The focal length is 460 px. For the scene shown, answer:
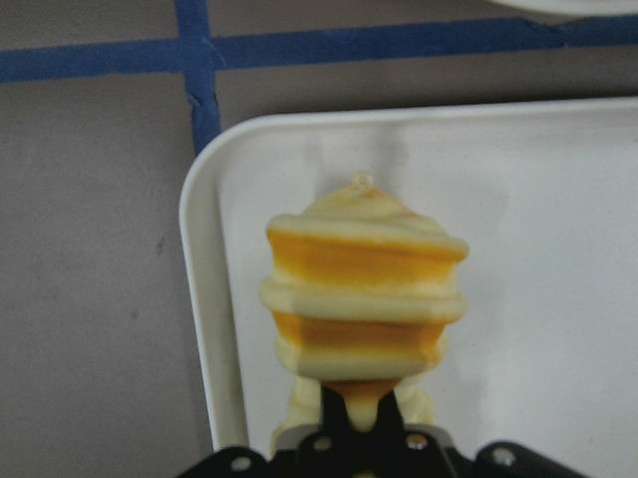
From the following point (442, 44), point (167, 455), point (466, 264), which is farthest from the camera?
point (167, 455)

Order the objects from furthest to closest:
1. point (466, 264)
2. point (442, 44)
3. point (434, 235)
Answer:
point (466, 264), point (442, 44), point (434, 235)

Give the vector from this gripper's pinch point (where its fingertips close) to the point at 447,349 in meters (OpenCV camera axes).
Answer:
(0.036, -0.016, 0.016)

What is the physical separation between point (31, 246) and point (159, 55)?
0.086 meters

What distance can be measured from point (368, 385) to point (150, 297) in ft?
0.305

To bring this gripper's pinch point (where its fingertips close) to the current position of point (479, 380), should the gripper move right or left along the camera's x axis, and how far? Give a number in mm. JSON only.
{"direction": "right", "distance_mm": 50}

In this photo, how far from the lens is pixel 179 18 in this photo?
14.6 centimetres

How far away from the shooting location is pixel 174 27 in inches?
5.77

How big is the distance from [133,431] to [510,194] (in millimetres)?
178

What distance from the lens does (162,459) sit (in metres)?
0.200

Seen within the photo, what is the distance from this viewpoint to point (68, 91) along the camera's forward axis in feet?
0.504

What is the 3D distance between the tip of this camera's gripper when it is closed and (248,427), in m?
0.055

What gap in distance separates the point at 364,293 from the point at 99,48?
0.116 metres

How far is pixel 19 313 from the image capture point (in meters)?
0.180

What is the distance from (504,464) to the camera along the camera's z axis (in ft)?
0.335

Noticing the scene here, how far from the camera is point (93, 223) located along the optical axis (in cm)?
16.8

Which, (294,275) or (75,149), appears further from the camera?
(75,149)

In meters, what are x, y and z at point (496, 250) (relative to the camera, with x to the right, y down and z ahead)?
(0.062, 0.004, 0.164)

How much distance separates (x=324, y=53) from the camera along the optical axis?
14.7 cm

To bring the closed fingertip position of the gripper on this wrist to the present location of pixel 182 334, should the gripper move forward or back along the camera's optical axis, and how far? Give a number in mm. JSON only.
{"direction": "forward", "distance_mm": 21}

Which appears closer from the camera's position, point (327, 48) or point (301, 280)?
point (301, 280)

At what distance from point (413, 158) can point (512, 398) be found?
0.342ft

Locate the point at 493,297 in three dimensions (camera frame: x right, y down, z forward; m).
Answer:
(0.063, 0.021, 0.169)

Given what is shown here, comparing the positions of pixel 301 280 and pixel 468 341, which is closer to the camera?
pixel 301 280

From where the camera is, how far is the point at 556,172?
15.5cm

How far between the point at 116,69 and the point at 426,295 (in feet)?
0.398

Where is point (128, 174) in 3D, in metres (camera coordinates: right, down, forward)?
(-0.067, -0.022, 0.162)
